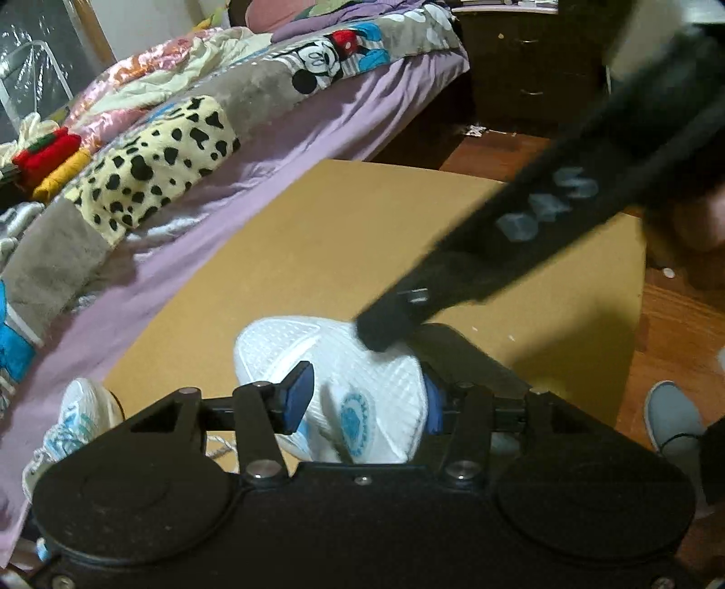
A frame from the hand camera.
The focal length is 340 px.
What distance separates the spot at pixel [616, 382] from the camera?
Around 19.1 cm
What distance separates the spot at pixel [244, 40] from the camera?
Around 118.6 cm
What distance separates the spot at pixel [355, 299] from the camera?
Around 31.9 cm
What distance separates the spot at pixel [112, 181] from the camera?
Around 37.1 cm
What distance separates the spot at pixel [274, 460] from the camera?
Around 6.1 cm
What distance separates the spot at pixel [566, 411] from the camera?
Around 7.7 cm
